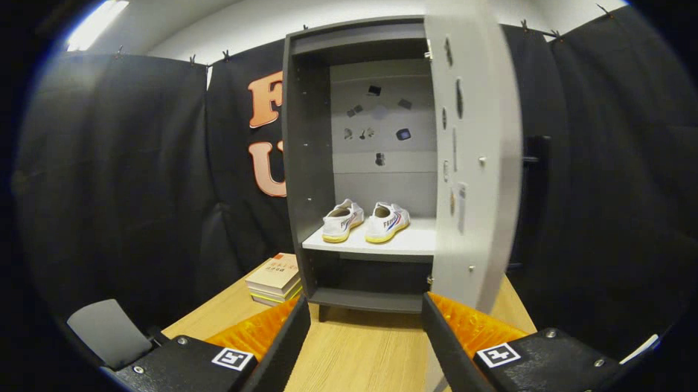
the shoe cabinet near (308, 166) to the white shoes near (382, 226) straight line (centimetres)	26.9
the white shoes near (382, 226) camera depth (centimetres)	60.8
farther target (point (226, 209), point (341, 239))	point (226, 209)
